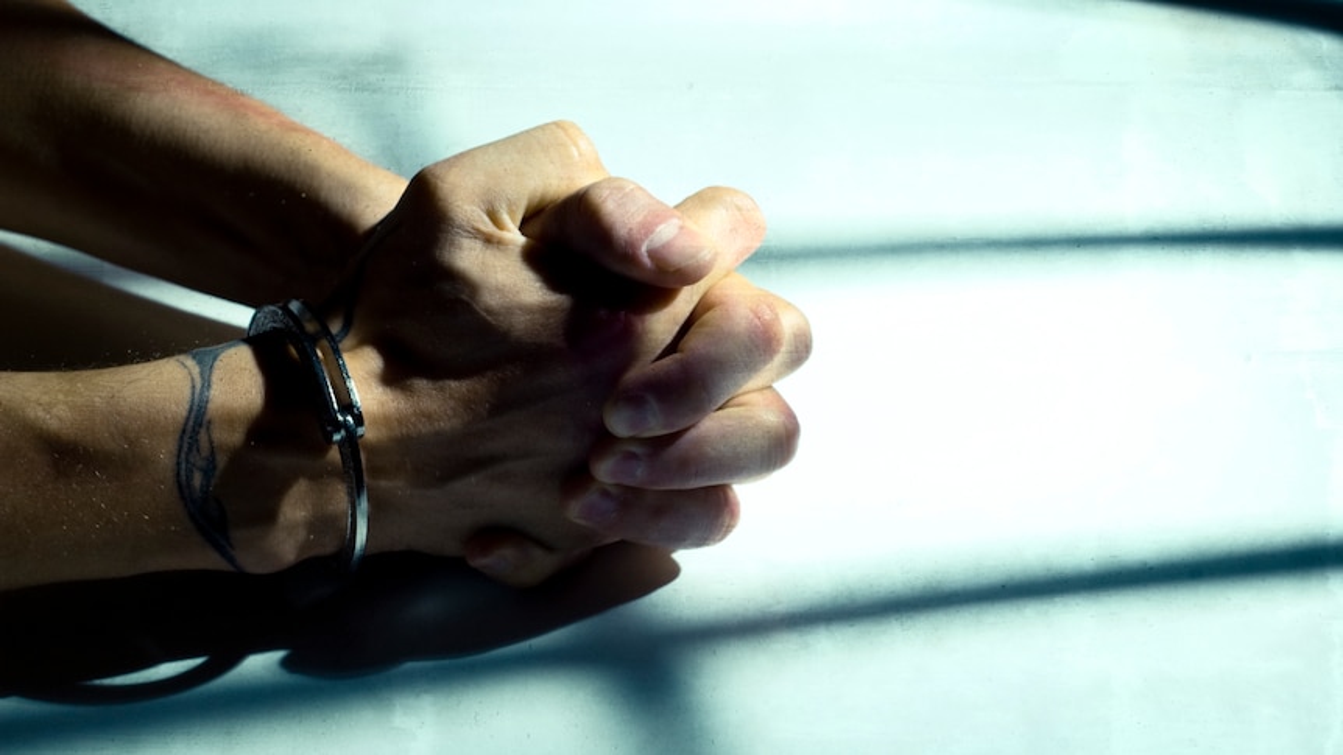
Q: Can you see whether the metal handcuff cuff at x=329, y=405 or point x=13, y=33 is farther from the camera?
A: point x=13, y=33
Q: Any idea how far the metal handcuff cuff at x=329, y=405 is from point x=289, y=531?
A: 40 millimetres
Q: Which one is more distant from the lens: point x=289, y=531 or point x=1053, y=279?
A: point x=1053, y=279
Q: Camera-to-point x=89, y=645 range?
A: 503 millimetres
